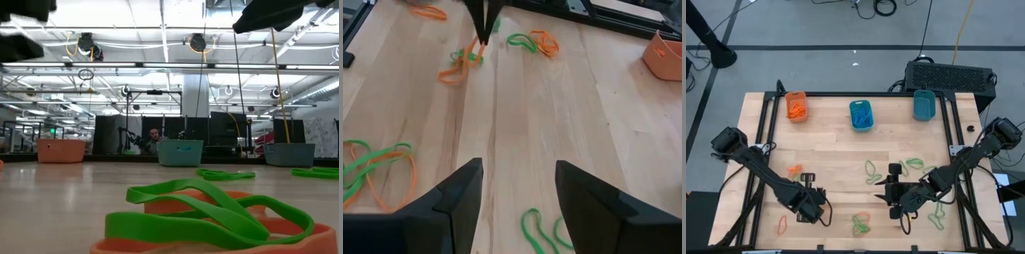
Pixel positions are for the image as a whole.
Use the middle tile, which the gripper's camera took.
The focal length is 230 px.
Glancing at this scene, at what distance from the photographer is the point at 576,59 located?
1.527ft

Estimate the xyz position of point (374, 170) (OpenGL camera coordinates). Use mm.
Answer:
(-151, -48, -241)

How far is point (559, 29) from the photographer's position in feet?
1.69

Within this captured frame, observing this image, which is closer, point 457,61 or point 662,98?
point 457,61

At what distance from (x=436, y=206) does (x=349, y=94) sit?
301 mm

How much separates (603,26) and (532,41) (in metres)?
0.23

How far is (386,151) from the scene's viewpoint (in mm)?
252

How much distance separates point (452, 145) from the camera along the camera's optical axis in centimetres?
28.4

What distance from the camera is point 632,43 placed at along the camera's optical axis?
0.57 m

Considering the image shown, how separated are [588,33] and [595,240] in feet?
1.81

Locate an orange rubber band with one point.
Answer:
[457, 69]

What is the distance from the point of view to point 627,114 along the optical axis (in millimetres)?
410

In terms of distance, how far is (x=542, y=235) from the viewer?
25.2 centimetres

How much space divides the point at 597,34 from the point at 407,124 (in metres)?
0.48

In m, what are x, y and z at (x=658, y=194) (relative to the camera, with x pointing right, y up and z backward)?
(0.203, -0.095, -0.327)

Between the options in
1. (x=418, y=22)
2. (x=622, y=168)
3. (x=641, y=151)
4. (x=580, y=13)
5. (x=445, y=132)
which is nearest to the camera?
(x=445, y=132)

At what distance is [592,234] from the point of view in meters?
0.07

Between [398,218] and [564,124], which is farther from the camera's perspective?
[564,124]
